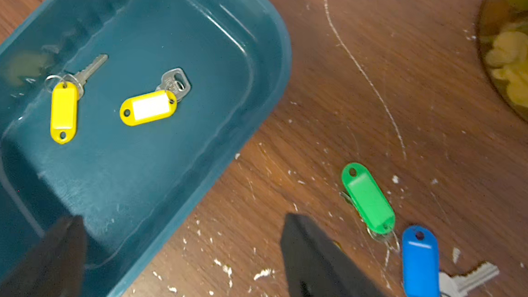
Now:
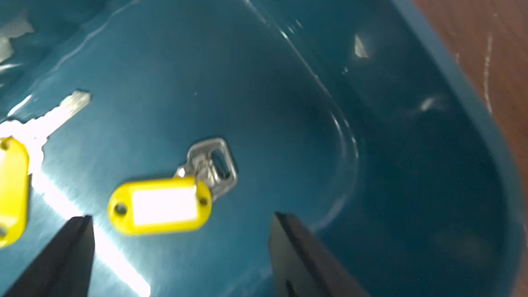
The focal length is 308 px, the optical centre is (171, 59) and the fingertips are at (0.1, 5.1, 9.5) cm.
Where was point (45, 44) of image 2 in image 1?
[83, 26]
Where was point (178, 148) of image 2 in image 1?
[156, 76]
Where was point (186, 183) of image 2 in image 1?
[161, 92]
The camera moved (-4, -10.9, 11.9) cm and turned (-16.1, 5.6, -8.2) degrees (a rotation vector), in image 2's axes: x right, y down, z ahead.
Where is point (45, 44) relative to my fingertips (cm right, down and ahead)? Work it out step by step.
Same point in image 1: (83, 26)
Lens distortion: small
Corrected for the turn = (83, 26) rotated by (16.1, -5.6, 8.2) degrees = (54, -86)
Parallax in y = -86 − 44 = -130 px
Pixels from centre = -86 − 59 = -145 px
Depth = (focal length × move down − pixels from centre × move ahead) / parallax = (308 × (-10.9) − (-145) × 11.9) / (-130) = (-3357.2 − (-1725.5)) / (-130) = -1631.7 / (-130) = 12.6 cm
Right of the camera = (x − centre x) × depth / focal length = (45 − 171) × 12.6 / 308 = -5.2 cm
Down from the camera = (y − centre y) × depth / focal length = (44 − 59) × 12.6 / 308 = -0.6 cm
Offset = (right, down, depth) − fingertips = (-5.2, -0.6, 12.6) − (0.1, 5.1, 9.5) = (-5.3, -5.7, 3.1) cm
Is that point where the fingertips would close? no
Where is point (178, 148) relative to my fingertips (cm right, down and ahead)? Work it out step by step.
Same point in image 1: (156, 76)
Lens distortion: small
Corrected for the turn = (156, 76) rotated by (16.1, -5.6, 8.2) degrees = (129, -16)
Parallax in y = -16 − 148 = -164 px
Pixels from centre = -16 − 59 = -75 px
Depth = (focal length × move down − pixels from centre × move ahead) / parallax = (308 × (-10.9) − (-75) × 11.9) / (-164) = (-3357.2 − (-892.5)) / (-164) = -2464.7 / (-164) = 15.0 cm
Right of the camera ≈ 0.4 cm
Down from the camera ≈ 4.1 cm
Offset = (right, down, depth) − fingertips = (0.4, 4.1, 15.0) − (0.1, 5.1, 9.5) = (0.3, -1.0, 5.5) cm
Is that point where the fingertips would close? no
